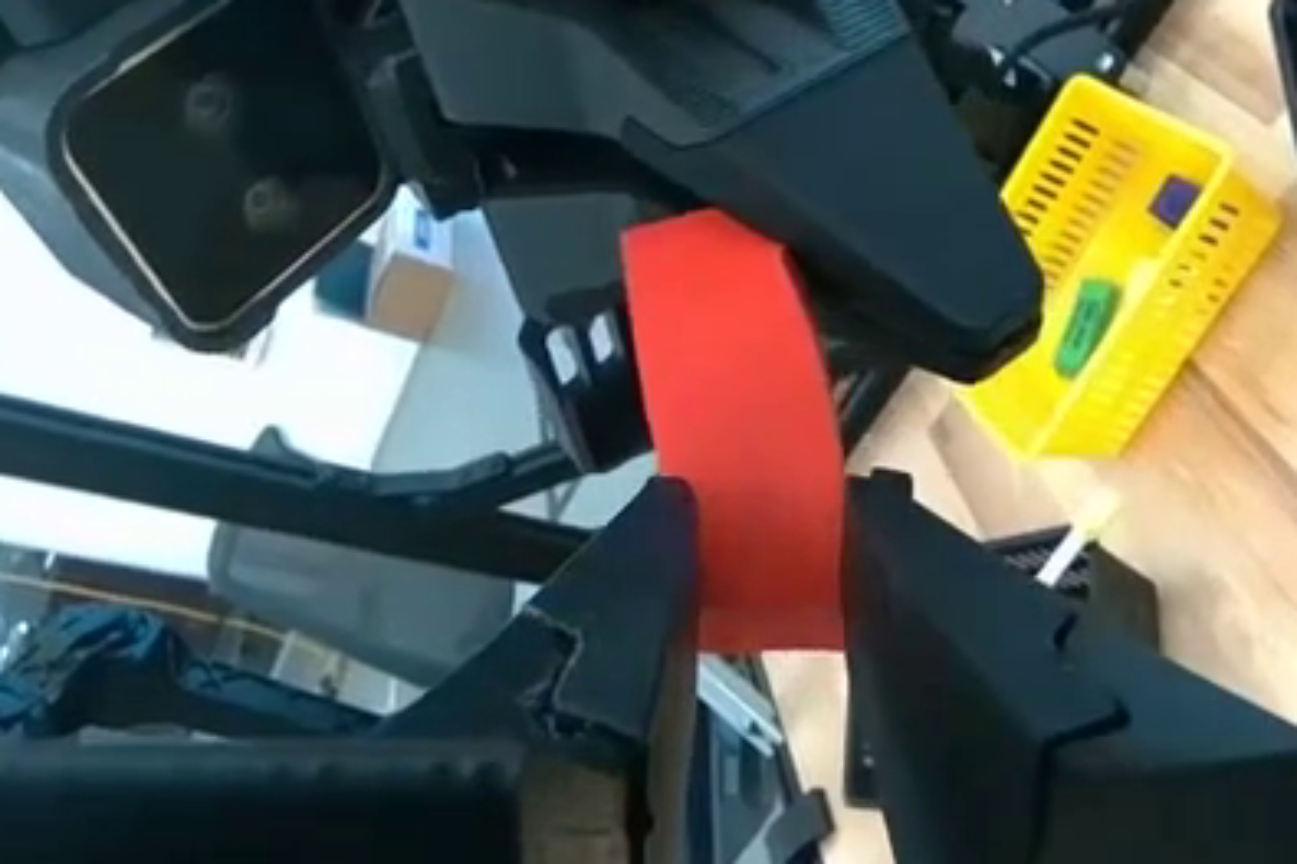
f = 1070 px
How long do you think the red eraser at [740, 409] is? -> 4.9 cm.
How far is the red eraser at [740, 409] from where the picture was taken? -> 11.1 cm.
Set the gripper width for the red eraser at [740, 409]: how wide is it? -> 1.9 cm.
